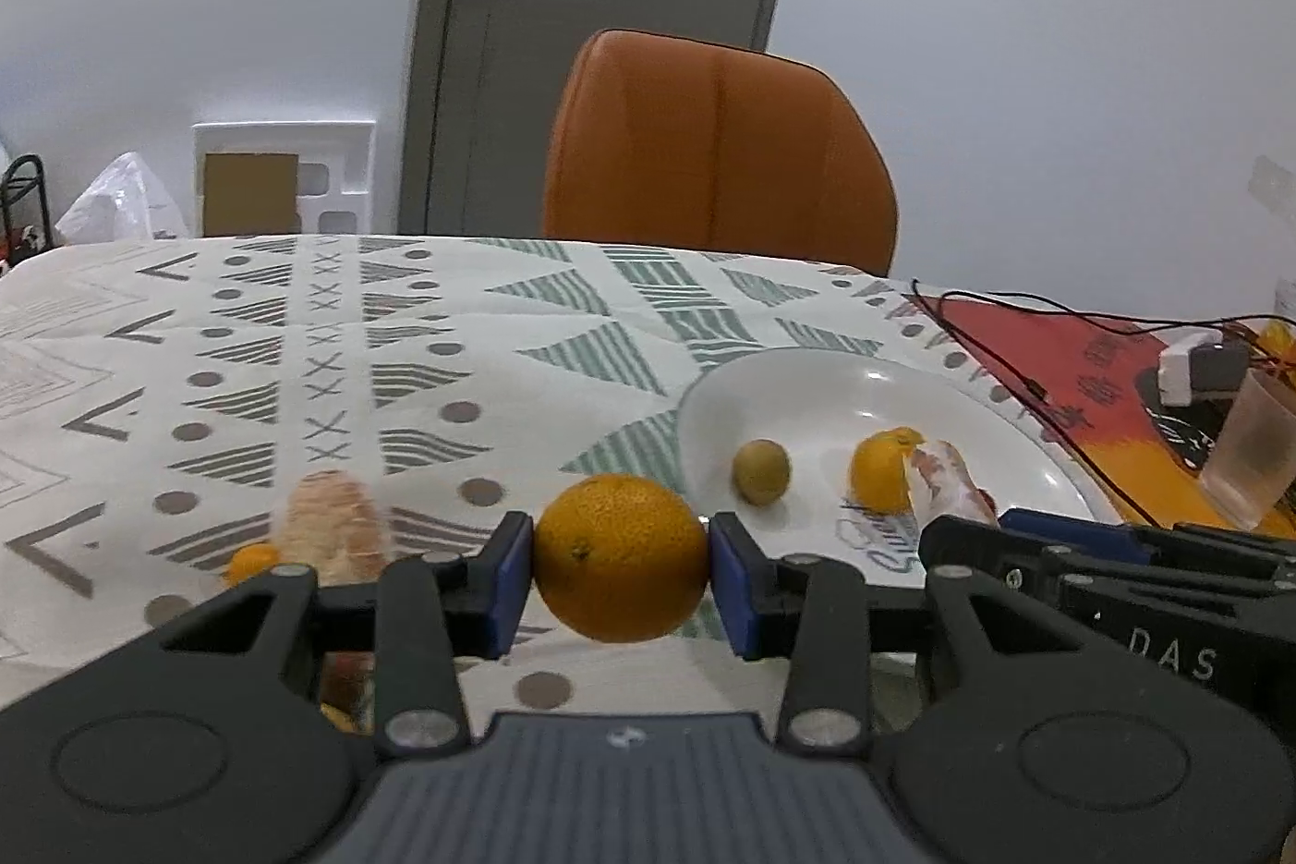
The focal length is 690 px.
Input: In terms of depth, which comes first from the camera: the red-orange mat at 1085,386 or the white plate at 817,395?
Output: white plate
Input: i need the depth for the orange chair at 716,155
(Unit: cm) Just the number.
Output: 79.0
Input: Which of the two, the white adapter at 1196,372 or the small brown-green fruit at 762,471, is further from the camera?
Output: white adapter
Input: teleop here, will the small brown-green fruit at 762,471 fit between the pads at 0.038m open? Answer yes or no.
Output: yes
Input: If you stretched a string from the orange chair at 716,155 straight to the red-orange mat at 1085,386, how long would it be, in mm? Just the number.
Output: 492
